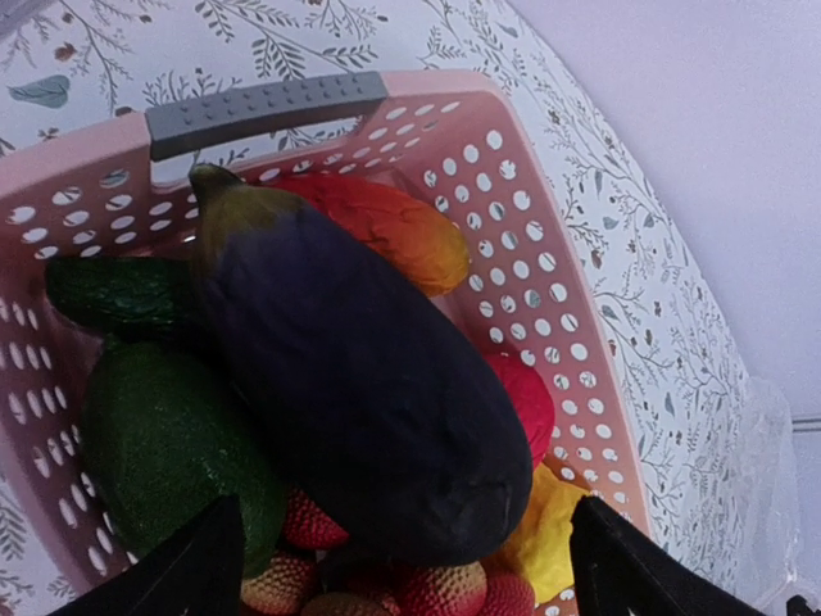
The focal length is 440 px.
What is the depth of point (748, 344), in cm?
55.9
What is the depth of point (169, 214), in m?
0.14
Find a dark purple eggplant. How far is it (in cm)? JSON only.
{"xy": [359, 398], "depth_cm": 10.3}
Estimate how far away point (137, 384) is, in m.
0.11
